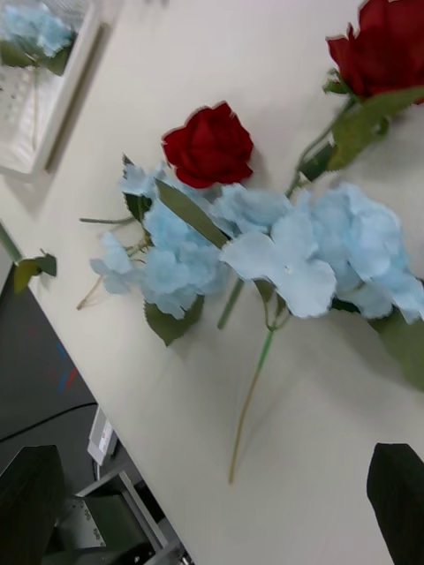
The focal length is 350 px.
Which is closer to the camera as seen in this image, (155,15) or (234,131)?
(234,131)

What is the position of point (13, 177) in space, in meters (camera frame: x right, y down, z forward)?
(-0.373, -0.205, 0.662)

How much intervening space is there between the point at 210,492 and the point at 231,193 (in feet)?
0.975

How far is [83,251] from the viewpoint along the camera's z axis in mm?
576

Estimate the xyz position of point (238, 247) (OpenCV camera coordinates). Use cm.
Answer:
(1.8, -2.0, 19.8)

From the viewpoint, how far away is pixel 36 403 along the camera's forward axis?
2.141m

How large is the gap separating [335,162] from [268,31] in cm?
21.0

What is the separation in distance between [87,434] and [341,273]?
1.876 meters

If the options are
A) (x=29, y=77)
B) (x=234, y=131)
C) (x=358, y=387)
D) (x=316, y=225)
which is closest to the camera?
(x=316, y=225)

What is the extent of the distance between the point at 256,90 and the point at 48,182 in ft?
1.620

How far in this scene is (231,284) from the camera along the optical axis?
0.372m

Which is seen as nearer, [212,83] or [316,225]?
[316,225]

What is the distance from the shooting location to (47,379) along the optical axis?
2104mm

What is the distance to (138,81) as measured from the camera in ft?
1.790

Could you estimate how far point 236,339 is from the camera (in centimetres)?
35.8

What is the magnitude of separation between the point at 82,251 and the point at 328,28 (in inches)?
17.78

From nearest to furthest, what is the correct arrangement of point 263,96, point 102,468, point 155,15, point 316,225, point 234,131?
point 316,225 < point 234,131 < point 263,96 < point 155,15 < point 102,468

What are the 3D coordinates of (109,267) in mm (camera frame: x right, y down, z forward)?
(-97, -17, 345)

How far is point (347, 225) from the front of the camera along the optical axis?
0.195m

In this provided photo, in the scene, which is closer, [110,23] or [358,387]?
[358,387]

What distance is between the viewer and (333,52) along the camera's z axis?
27.3cm

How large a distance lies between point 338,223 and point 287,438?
0.675 feet

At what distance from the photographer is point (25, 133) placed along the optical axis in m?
0.795
